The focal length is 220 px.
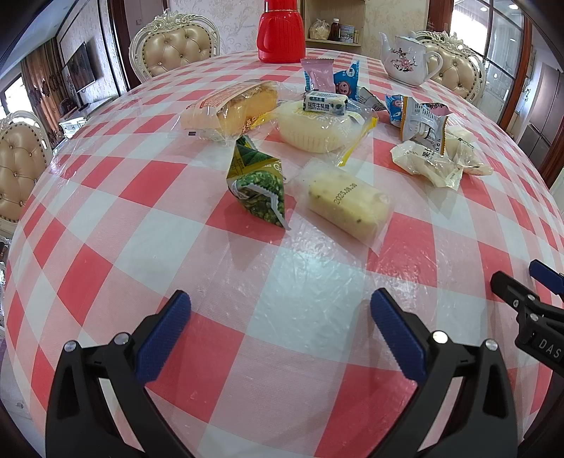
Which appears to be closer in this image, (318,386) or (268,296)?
(318,386)

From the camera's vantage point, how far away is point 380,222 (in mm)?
127

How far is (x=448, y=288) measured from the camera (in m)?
0.112

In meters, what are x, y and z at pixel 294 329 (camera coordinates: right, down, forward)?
(0.007, 0.051, 0.104)

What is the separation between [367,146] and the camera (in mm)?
202

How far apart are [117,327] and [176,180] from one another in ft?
0.426

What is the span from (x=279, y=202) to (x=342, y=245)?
0.048m

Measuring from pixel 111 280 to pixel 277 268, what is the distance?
119 millimetres

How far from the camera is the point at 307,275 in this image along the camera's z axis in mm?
122

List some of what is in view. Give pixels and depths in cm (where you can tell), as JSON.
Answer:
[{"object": "round white cake", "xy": [317, 129], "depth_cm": 16.3}, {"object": "red-and-white checked table", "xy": [282, 282], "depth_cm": 12.0}, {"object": "yellow sponge cake", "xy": [234, 107], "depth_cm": 18.2}, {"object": "green triangular pea packet", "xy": [259, 189], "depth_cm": 12.2}, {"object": "clear-wrapped pale cake", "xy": [347, 203]}]

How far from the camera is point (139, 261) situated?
0.126 m

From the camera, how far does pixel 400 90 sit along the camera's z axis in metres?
0.370

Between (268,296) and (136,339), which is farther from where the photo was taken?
(268,296)

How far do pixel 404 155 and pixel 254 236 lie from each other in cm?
15.7

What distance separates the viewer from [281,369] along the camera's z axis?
92 mm

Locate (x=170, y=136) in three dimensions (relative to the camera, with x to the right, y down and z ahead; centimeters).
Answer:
(-13.5, -11.6, 22.4)

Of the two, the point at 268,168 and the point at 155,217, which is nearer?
the point at 268,168

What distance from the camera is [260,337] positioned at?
0.334 feet
